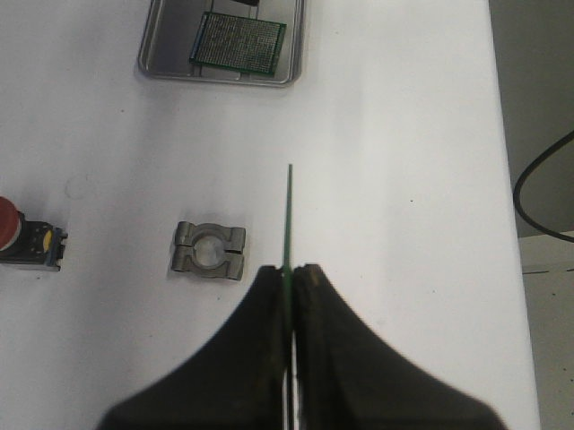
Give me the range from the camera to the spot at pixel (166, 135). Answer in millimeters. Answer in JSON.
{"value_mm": 373}
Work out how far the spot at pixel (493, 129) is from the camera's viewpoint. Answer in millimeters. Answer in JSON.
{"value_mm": 379}
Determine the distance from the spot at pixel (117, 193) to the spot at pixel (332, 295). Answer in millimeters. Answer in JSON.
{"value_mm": 292}
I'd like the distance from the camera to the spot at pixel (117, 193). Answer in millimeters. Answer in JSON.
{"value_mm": 353}
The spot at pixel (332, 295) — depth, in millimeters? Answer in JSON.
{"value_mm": 102}
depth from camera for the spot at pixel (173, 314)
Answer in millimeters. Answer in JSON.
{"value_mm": 321}
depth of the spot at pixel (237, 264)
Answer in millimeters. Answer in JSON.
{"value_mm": 322}
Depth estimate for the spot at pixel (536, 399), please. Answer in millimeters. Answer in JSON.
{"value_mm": 307}
